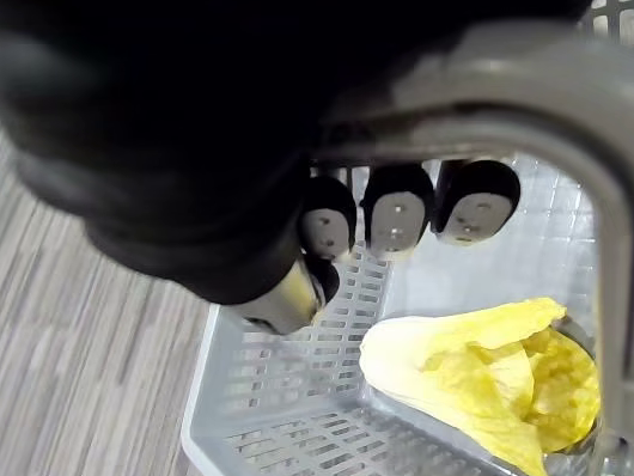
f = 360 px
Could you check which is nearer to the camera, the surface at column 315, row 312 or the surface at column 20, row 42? The surface at column 20, row 42
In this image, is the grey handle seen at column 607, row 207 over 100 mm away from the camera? No
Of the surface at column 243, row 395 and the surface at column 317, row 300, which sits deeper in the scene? The surface at column 243, row 395
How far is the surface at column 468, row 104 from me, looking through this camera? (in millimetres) 54 mm
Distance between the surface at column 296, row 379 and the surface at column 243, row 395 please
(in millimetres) 53 mm
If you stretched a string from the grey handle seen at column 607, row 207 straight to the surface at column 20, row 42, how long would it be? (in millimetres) 80 mm
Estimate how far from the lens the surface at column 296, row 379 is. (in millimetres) 336 mm
